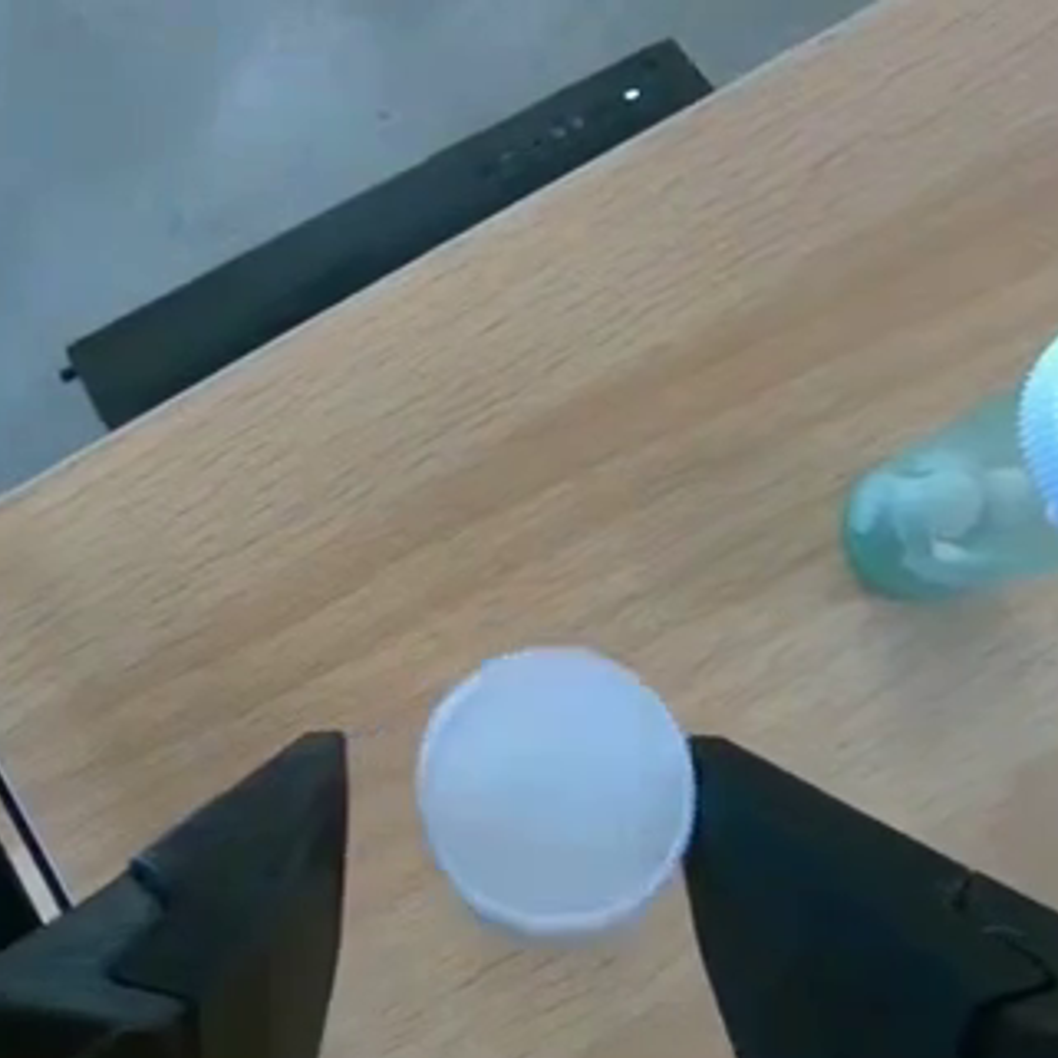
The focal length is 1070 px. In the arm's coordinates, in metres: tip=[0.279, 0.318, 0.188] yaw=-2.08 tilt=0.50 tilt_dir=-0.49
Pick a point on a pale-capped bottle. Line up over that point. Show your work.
Pale-capped bottle: at (555, 789)
Where the gripper would land: (534, 788)
Error right in the picture ≈ 0.002 m
Error up in the picture ≈ 0.001 m
Picture right, in the arm's axes = (cos(yaw), sin(yaw)) = (cos(-2.08), sin(-2.08)) = (-0.487, -0.873)
Picture up, in the arm's axes = (-sin(yaw), cos(yaw)) = (0.873, -0.487)
Move = error right × picture right + error up × picture up = 0.002 × (-0.487, -0.873) + 0.001 × (0.873, -0.487) = (0.000, -0.002) m
Goal = tip + move = (0.279, 0.318) + (0.000, -0.002) = (0.279, 0.316) m
Length of the move = √(0.000² + (-0.002)²) = 0.002 m
Already lined up (within 0.02 m)? 0.002 < 0.02, so yes
